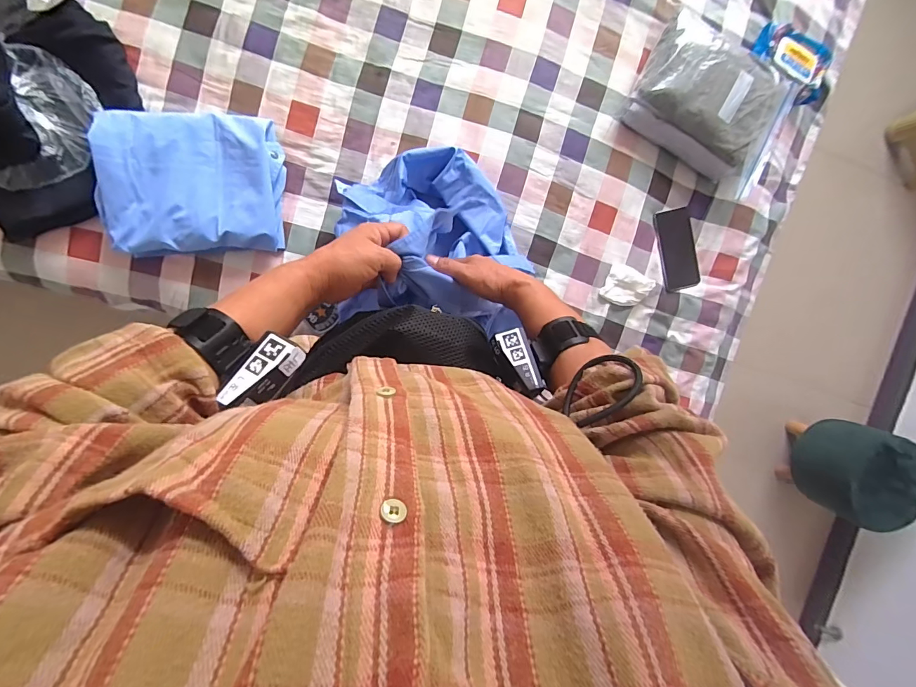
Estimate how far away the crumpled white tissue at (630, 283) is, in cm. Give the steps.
Opposite edges: (609, 270), (650, 293)
Real span parallel to the image plane ≈ 9.3 cm
Span in pixels = √((650 − 609)² + (293 − 270)²) = 47 px
Focal length ≈ 420 px
Distance from the camera = focal length × real span ÷ span in pixels = 420 × 9.3 ÷ 47 = 83.1 cm
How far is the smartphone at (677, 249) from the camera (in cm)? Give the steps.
Opposite edges: (670, 209), (684, 289)
Real span parallel to the image plane ≈ 16.6 cm
Span in pixels = √((684 − 670)² + (289 − 209)²) = 81 px
Distance from the camera = focal length × real span ÷ span in pixels = 420 × 16.6 ÷ 81 = 86.1 cm
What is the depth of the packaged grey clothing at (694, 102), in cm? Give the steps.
Opposite edges: (648, 59), (767, 143)
Real span parallel to the image plane ≈ 27.3 cm
Span in pixels = √((767 − 648)² + (143 − 59)²) = 146 px
Distance from the camera = focal length × real span ÷ span in pixels = 420 × 27.3 ÷ 146 = 78.5 cm
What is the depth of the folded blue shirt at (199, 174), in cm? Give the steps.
Opposite edges: (96, 182), (285, 182)
Real span parallel to the image plane ≈ 31.2 cm
Span in pixels = 285 − 96 = 189 px
Distance from the camera = focal length × real span ÷ span in pixels = 420 × 31.2 ÷ 189 = 69.3 cm
